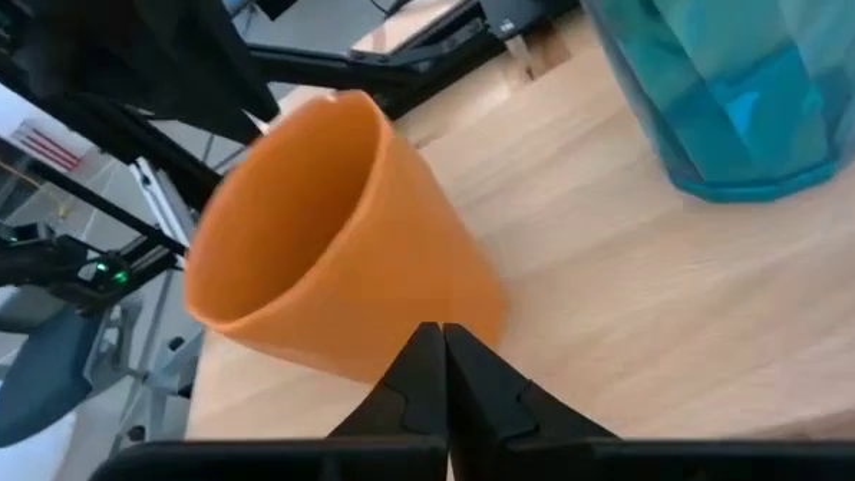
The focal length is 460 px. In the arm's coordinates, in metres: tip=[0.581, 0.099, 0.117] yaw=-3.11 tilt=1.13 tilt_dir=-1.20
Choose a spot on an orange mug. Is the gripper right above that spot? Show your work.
Orange mug: pixel (336, 257)
Where the gripper would land: (563, 429)
Offset right in the image ≈ -0.021 m
Offset up in the image ≈ 0.023 m
Image right, in the arm's axes = (cos(yaw), sin(yaw)) = (cos(-3.11), sin(-3.11)) = (-1.000, -0.032)
Image up, in the arm's axes = (-sin(yaw), cos(yaw)) = (0.032, -1.000)
Move = offset right × image right + offset up × image up = -0.021 × (-1.000, -0.032) + 0.023 × (0.032, -1.000) = (0.022, -0.022) m
Goal = tip + move = (0.581, 0.099) + (0.022, -0.022) = (0.603, 0.077) m
Length of the move = √(0.022² + (-0.022)²) = 0.031 m
Lined up (within 0.02 m)? 0.031 ≥ 0.02, so no
